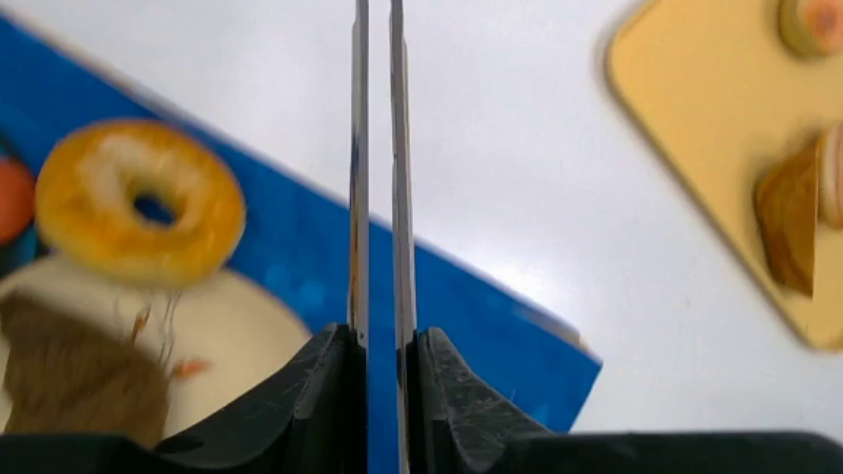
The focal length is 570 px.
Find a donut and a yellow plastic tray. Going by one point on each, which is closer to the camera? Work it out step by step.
Donut: pixel (113, 163), depth ≈ 25.8 cm
Yellow plastic tray: pixel (701, 68), depth ≈ 41.7 cm
Compare the depths: 25.8 < 41.7
Answer: donut
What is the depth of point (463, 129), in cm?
36.3
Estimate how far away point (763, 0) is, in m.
0.43
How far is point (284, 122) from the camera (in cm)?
33.1
